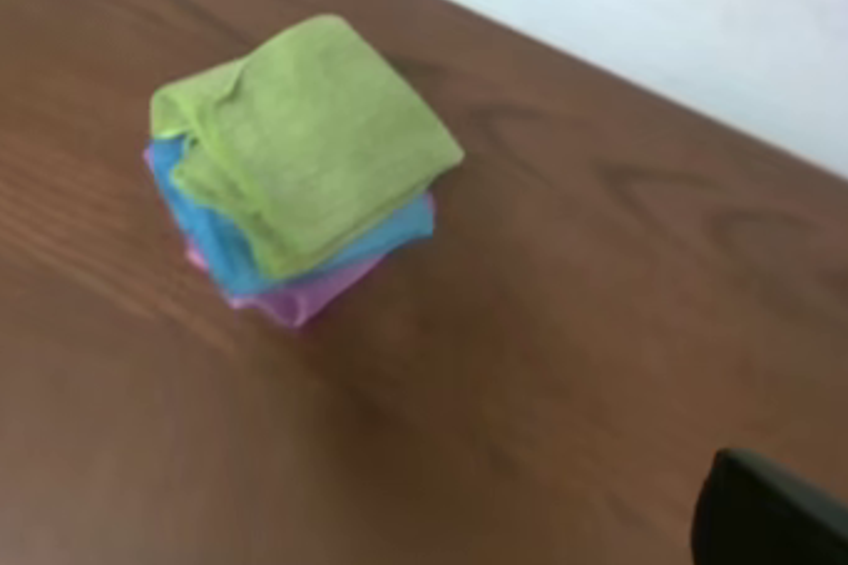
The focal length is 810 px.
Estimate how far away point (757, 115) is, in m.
0.69
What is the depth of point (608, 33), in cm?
67.7
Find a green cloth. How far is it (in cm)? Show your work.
Position in the image: (322, 145)
Edges: (242, 61), (362, 229)
Span in pixels = √((362 − 242)² + (229 − 61)²) = 206 px
Real span ≈ 12.0 cm
Depth = focal length × real span ÷ span in pixels = 810 × 12.0 ÷ 206 = 47.2 cm
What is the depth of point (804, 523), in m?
0.07
